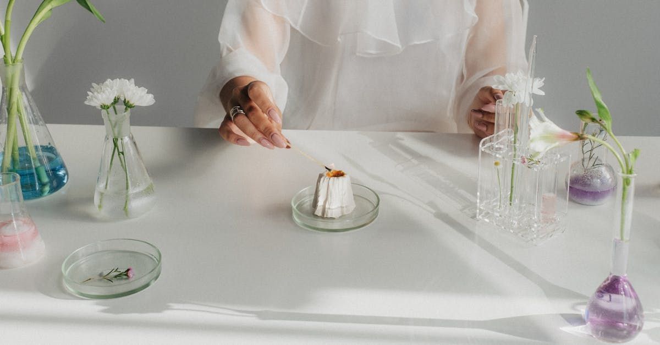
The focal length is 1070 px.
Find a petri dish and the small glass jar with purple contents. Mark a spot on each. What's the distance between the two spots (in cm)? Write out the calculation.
Petri dish: pixel (106, 261), depth ~ 113.7 cm
Small glass jar with purple contents: pixel (591, 170), depth ~ 124.3 cm
Difference in the image plane ~ 55.0 cm
Depth difference = 124.3 - 113.7 = 10.6 cm
Straight-line distance = sqrt(difference in the image plane**2 + depth difference**2) = sqrt(55.0**2 + 10.6**2) = 56.0 cm
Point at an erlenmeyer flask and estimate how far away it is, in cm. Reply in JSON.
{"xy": [121, 171], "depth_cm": 120.9}
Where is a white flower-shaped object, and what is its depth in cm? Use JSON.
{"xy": [547, 135], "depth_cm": 100.8}
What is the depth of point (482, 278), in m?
1.10
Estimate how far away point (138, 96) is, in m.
1.18
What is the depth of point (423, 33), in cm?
165.1
